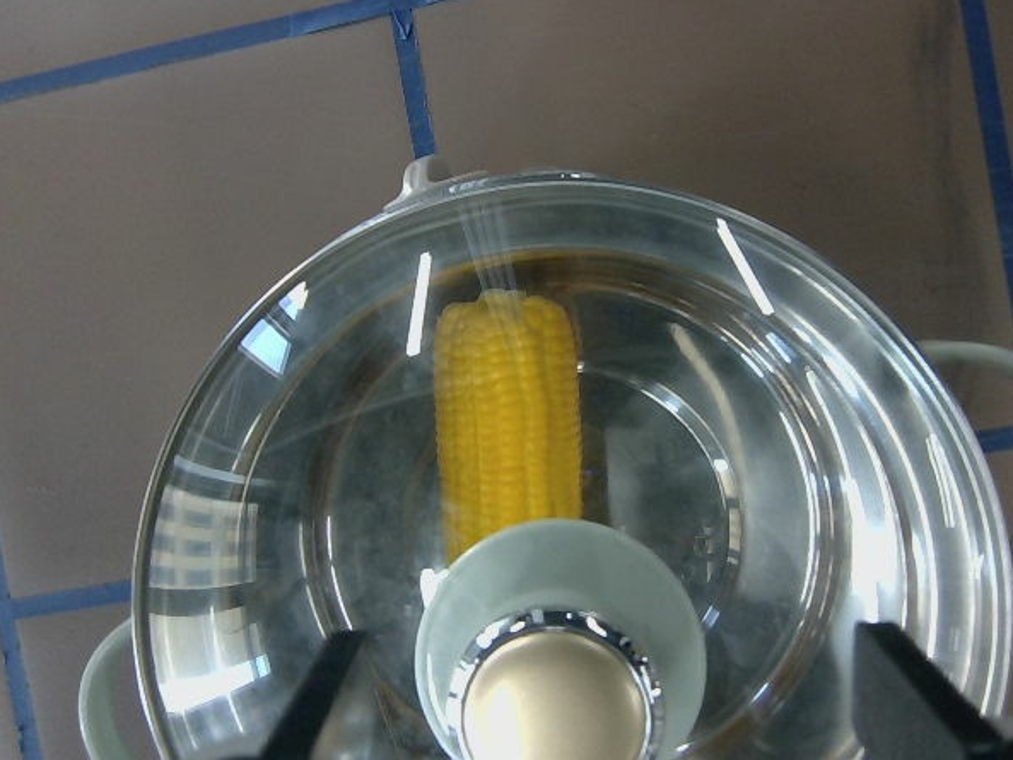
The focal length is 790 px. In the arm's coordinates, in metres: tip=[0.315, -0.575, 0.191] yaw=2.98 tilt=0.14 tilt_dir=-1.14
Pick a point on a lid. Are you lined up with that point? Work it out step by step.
Lid: pixel (745, 419)
Where the gripper would land: (607, 641)
Error right in the picture ≈ 0.048 m
Error up in the picture ≈ 0.035 m
Picture right, in the arm's axes = (cos(yaw), sin(yaw)) = (cos(2.98), sin(2.98)) = (-0.987, 0.161)
Picture up, in the arm's axes = (-sin(yaw), cos(yaw)) = (-0.161, -0.987)
Move = error right * picture right + error up * picture up = 0.048 * (-0.987, 0.161) + 0.035 * (-0.161, -0.987) = (-0.053, -0.027) m
New position = tip + move = (0.315, -0.575) + (-0.053, -0.027) = (0.262, -0.602) m
Length of the move = sqrt((-0.053)^2 + (-0.027)^2) = 0.059 m
Lined up (within 0.02 m)? 0.059 >= 0.02, so no
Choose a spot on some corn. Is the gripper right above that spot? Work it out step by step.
Corn: pixel (503, 345)
Where the gripper would land: (607, 641)
Error right in the picture ≈ -0.033 m
Error up in the picture ≈ 0.062 m
Picture right, in the arm's axes = (cos(yaw), sin(yaw)) = (cos(2.98), sin(2.98)) = (-0.987, 0.161)
Picture up, in the arm's axes = (-sin(yaw), cos(yaw)) = (-0.161, -0.987)
Move = error right * picture right + error up * picture up = -0.033 * (-0.987, 0.161) + 0.062 * (-0.161, -0.987) = (0.023, -0.067) m
New position = tip + move = (0.315, -0.575) + (0.023, -0.067) = (0.338, -0.642) m
Length of the move = sqrt(0.023^2 + (-0.067)^2) = 0.071 m
Lined up (within 0.02 m)? 0.071 >= 0.02, so no
